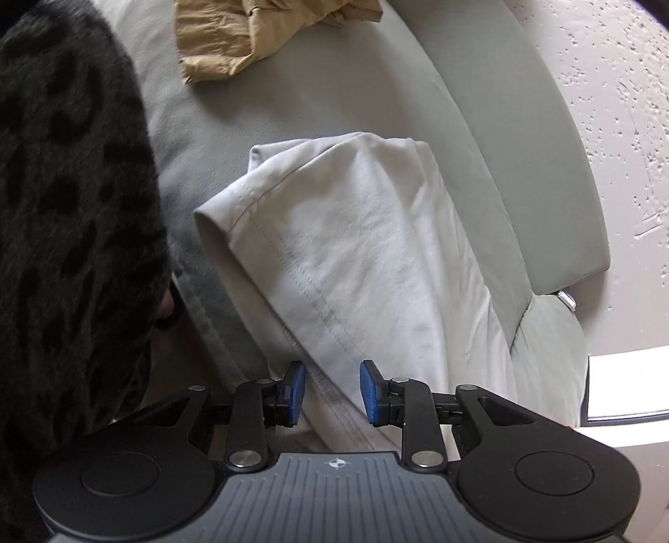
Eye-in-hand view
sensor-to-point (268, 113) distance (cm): 16.5
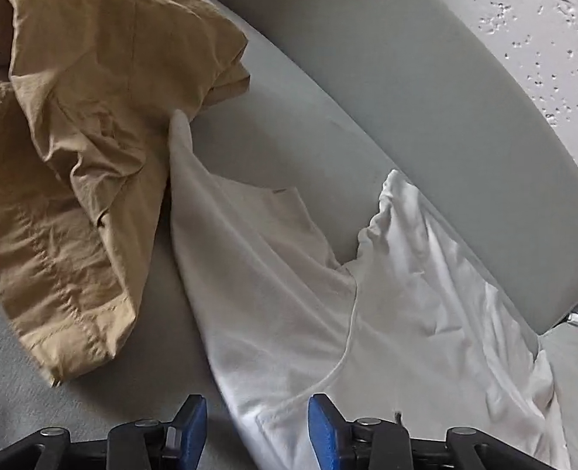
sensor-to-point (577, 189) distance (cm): 63.4
